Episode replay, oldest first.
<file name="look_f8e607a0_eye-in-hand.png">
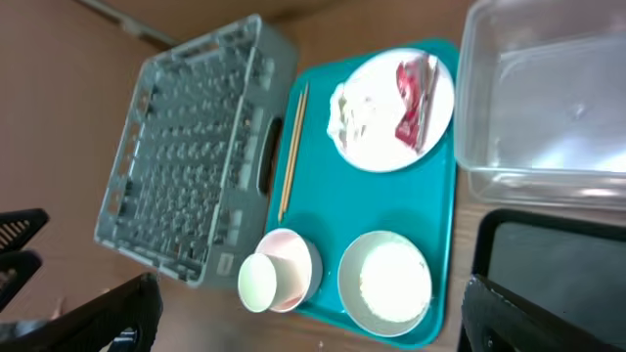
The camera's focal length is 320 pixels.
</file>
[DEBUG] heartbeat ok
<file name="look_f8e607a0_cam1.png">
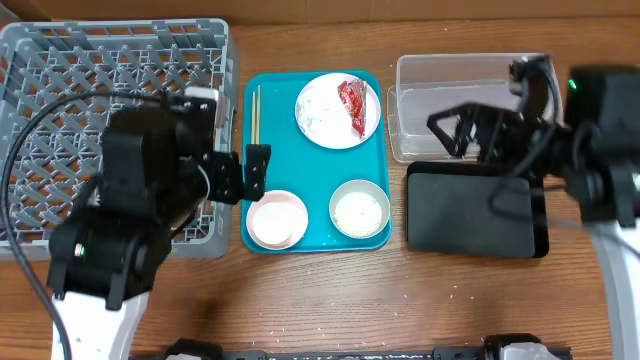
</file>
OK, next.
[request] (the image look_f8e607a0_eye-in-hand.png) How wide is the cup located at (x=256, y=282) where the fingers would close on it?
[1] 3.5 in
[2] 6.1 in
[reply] 1
